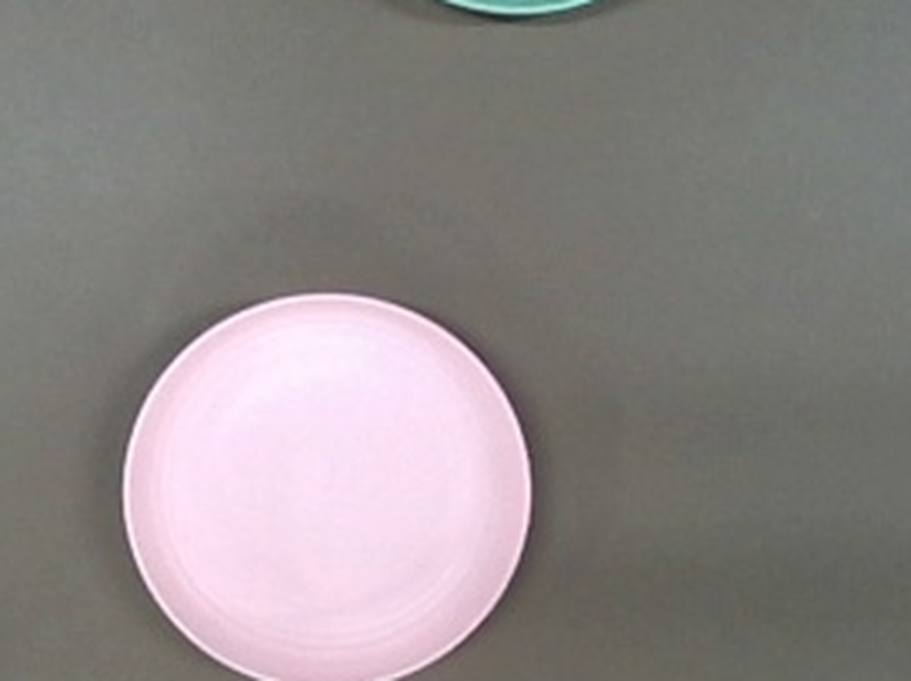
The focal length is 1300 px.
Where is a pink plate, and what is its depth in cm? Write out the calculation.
Pixel: (332, 489)
Edge pixels: (125, 494), (532, 494)
Size in pixels = 532 − 125 = 407 px
Physical size ≈ 20.2 cm
Depth = focal length × physical size / size in pixels = 1300 × 20.2 / 407 = 64.5 cm
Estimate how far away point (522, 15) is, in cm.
61.6
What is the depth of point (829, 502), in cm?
65.9
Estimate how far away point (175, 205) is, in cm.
64.2
